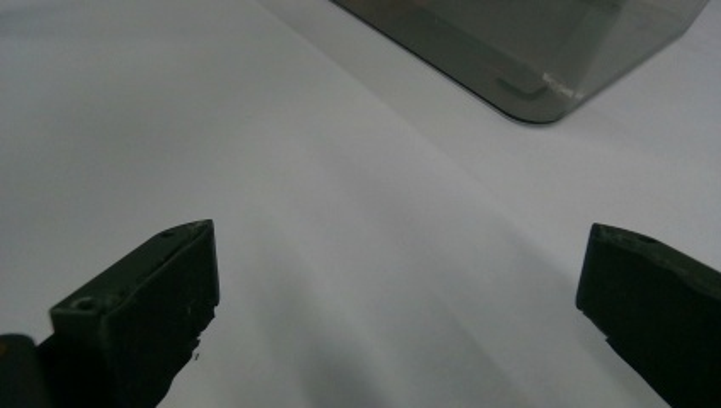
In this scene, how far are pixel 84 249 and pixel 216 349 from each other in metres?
0.076

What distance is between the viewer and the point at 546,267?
0.140m

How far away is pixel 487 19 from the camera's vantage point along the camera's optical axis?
0.240 metres

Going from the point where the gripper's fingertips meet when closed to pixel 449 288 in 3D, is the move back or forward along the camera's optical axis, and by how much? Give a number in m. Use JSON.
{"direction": "forward", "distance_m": 0.024}

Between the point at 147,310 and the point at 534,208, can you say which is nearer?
the point at 147,310

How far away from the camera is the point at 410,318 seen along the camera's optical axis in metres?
0.130

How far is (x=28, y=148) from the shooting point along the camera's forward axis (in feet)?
0.606

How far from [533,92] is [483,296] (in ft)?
0.402

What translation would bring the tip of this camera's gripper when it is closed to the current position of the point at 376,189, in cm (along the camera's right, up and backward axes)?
(-0.1, 1.3, -5.1)

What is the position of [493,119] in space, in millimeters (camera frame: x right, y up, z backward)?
(68, 43, -187)

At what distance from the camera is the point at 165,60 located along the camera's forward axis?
22.5 cm

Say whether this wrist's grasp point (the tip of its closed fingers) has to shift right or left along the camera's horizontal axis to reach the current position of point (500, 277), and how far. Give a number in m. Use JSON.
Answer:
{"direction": "right", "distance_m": 0.044}

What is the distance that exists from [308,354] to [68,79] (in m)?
0.221

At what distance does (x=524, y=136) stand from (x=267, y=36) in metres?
0.168

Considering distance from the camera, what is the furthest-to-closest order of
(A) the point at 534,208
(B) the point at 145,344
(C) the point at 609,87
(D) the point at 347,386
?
(C) the point at 609,87 → (A) the point at 534,208 → (D) the point at 347,386 → (B) the point at 145,344

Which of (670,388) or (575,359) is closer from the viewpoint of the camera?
(670,388)

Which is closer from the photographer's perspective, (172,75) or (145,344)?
(145,344)

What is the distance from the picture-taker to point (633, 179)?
0.536 feet

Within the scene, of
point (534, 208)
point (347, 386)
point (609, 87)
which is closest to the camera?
point (347, 386)

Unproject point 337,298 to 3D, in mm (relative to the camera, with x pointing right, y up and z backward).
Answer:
(-8, -35, -135)

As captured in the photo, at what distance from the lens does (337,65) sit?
0.217 metres

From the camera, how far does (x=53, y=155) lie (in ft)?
0.595

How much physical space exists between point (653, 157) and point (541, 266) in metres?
0.087

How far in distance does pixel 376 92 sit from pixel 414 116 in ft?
0.088

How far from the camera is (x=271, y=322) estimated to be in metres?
0.131

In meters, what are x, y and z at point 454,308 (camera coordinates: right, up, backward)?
(0.034, -0.037, -0.132)

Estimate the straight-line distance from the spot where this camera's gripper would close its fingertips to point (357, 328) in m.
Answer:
0.042
